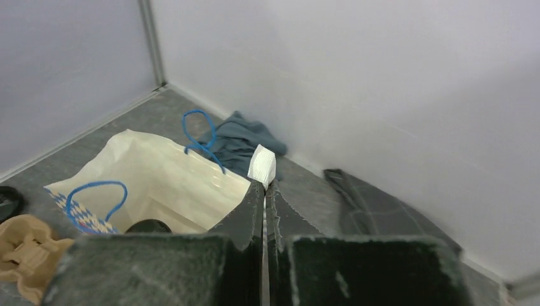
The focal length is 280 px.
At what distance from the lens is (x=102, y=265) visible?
1.24 inches

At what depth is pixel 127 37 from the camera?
2.732 ft

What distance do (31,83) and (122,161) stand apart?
463 millimetres

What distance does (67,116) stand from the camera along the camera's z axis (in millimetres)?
800

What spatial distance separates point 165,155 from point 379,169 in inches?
19.89

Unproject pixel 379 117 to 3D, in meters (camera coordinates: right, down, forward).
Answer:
(0.245, -0.080, 0.607)

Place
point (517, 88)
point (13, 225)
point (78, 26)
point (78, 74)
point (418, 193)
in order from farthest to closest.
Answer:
point (78, 74)
point (78, 26)
point (418, 193)
point (13, 225)
point (517, 88)

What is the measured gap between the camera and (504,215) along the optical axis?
0.568 m

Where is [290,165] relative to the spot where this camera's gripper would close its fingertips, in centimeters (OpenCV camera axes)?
(6.5, 1.6, 64.8)

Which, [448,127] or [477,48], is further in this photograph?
[448,127]

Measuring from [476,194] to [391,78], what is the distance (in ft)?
1.017

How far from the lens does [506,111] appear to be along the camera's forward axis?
0.463 meters

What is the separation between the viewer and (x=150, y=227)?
483 millimetres

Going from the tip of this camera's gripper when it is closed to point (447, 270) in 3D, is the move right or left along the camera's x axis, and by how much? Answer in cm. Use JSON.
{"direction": "right", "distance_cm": 2.2}

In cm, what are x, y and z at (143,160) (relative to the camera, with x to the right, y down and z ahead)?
(-22.9, 1.2, 50.3)

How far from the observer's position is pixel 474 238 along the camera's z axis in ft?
2.110

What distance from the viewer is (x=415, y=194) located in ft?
2.190

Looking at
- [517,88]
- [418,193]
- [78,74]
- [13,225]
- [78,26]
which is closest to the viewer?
[517,88]

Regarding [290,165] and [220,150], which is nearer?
[220,150]

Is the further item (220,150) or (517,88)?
(220,150)

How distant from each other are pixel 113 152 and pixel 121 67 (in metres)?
0.551

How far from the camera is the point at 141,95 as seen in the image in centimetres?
96.5

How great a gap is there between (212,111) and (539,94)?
781mm

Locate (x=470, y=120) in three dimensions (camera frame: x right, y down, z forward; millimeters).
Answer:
(373, -61, 502)

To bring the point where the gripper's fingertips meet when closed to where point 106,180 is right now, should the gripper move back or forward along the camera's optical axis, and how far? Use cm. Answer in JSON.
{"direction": "forward", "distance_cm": 28.0}

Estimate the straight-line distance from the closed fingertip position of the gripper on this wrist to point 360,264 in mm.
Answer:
119

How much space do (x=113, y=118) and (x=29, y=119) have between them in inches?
7.80
